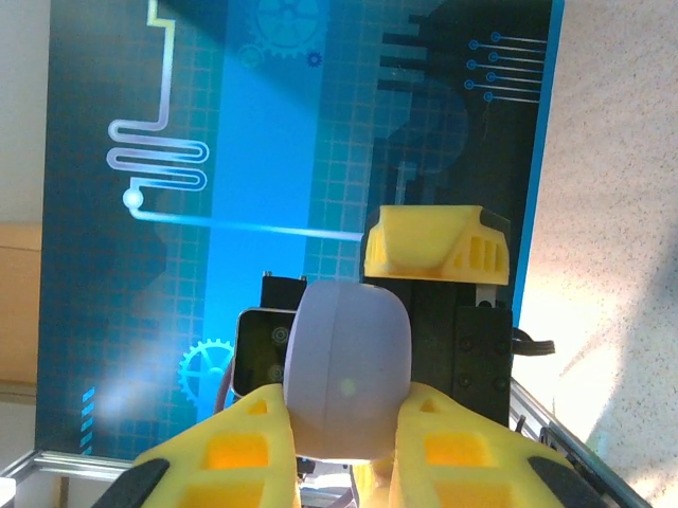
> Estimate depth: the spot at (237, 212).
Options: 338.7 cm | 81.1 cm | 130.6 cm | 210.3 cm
81.1 cm
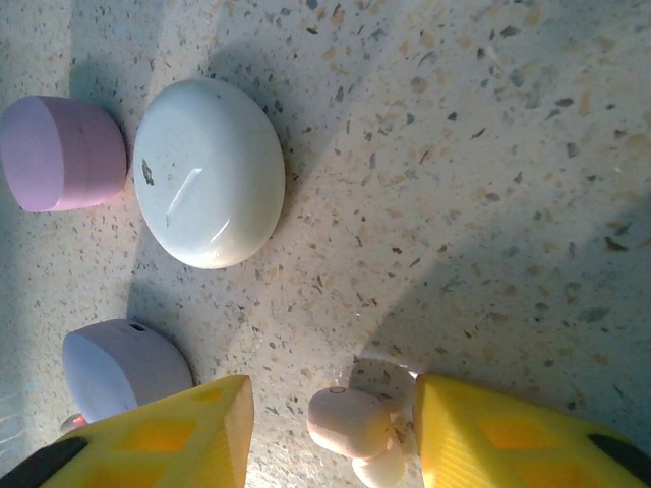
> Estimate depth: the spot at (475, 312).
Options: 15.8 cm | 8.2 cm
8.2 cm
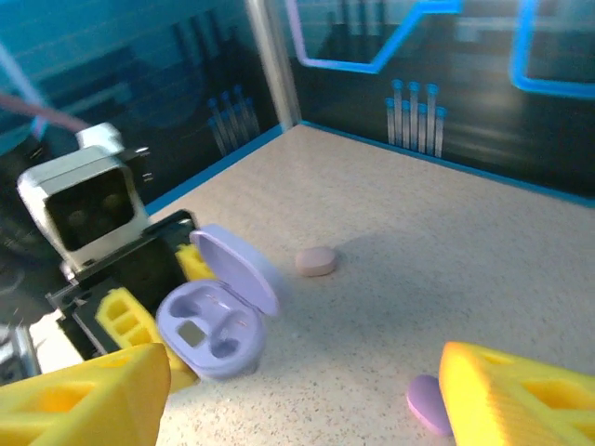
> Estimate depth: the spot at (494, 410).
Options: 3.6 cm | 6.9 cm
6.9 cm
